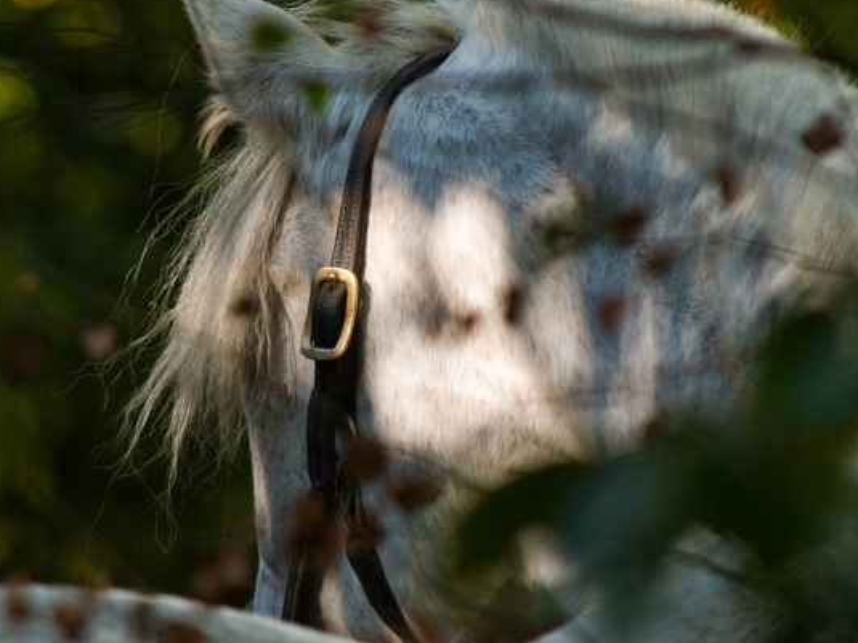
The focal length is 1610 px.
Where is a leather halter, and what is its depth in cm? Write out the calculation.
Location: (344, 390)
Opposite edges: (319, 626), (406, 63)
Apparent span = √((406 - 319)² + (626 - 63)²) = 570 px
Physical span ≈ 48.0 cm
Depth = focal length × physical span / apparent span = 1610 × 48.0 / 570 = 135.6 cm
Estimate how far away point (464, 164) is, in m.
1.31
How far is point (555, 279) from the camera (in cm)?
124.2
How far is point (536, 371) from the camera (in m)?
1.24
